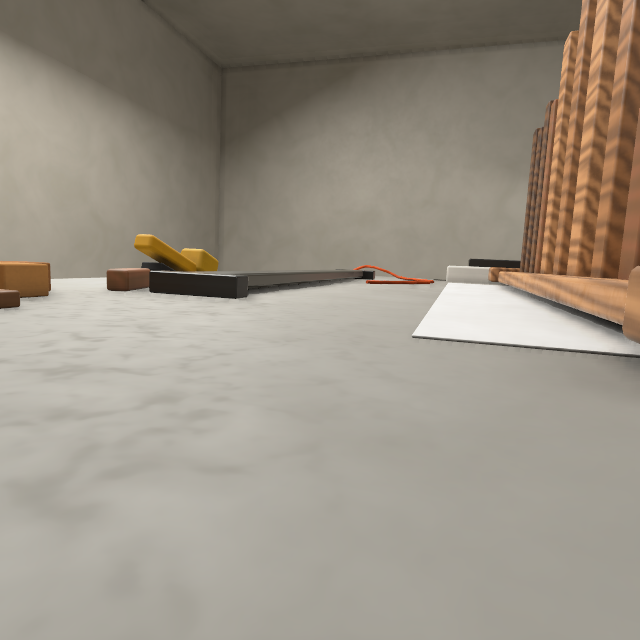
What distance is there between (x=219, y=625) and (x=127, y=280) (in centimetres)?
102.7

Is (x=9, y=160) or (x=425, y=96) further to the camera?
(x=425, y=96)

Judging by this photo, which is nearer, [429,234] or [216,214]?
[429,234]

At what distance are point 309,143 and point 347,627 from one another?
4937mm

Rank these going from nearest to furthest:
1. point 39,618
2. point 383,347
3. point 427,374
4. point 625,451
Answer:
point 39,618 < point 625,451 < point 427,374 < point 383,347

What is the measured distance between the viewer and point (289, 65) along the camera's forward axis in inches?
183.09

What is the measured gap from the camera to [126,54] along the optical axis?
352.4 cm

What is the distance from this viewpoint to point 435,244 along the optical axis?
4.431 m

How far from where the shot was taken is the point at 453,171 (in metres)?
4.313

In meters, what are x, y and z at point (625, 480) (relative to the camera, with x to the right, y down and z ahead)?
(0.132, 0.069, 0.199)

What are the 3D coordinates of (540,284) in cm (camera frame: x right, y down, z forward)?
(58.4, -9.4, 121.6)

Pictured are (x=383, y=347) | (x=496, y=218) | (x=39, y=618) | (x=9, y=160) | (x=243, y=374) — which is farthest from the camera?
(x=496, y=218)

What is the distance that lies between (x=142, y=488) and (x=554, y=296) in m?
1.049

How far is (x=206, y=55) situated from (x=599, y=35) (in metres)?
4.297

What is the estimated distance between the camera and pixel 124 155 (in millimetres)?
3589

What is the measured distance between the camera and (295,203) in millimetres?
4789

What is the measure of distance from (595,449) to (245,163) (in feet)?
16.624

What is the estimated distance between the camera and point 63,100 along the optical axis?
118.65 inches

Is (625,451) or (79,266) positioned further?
(79,266)

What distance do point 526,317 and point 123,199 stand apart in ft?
11.520

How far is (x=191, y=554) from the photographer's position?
13.6cm

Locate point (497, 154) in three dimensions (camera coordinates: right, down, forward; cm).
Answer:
(162.0, -151.0, 419.0)

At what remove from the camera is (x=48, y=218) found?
297.6 cm
